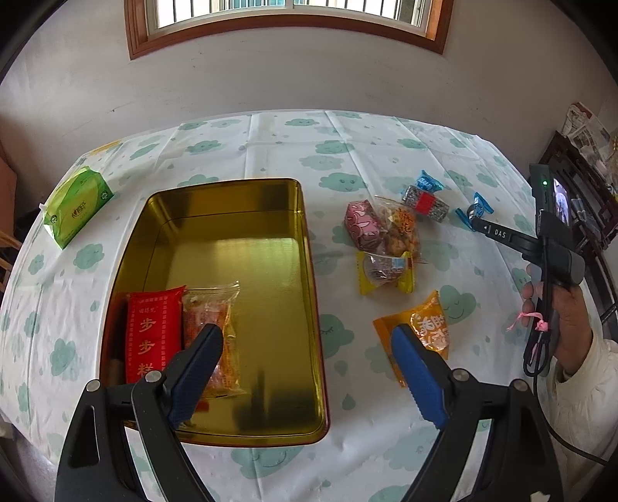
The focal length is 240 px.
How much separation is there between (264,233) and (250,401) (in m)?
0.173

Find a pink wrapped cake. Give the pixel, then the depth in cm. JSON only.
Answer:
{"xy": [361, 226], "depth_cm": 23.5}

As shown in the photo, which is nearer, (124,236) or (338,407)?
(338,407)

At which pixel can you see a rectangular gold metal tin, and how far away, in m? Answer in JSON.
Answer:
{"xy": [231, 216], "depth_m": 0.272}

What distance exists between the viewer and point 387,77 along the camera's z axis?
884 millimetres

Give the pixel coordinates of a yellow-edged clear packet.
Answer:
[384, 270]

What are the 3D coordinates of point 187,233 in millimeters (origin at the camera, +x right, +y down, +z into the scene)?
(-143, -34, 255)

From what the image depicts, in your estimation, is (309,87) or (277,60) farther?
(309,87)

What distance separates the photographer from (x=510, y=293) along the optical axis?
23.1 centimetres

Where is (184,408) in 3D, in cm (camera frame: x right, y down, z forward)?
(-4.3, 5.1, 6.4)

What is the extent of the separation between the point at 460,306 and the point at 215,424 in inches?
10.57

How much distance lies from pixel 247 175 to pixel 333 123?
245mm

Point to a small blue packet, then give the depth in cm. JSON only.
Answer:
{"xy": [427, 180], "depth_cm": 29.0}

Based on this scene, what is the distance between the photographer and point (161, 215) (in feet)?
0.792

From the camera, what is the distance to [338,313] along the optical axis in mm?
214

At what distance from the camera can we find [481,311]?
21.8 cm

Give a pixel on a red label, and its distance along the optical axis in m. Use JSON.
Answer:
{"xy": [425, 203], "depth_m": 0.266}

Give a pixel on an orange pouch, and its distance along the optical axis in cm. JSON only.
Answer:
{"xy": [425, 328], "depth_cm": 17.7}

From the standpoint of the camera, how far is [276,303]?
21.6 centimetres

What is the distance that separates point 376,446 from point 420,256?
0.207m

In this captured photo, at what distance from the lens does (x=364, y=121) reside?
458 millimetres

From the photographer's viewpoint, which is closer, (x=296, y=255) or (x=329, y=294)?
(x=329, y=294)

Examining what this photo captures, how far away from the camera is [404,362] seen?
3.73 inches
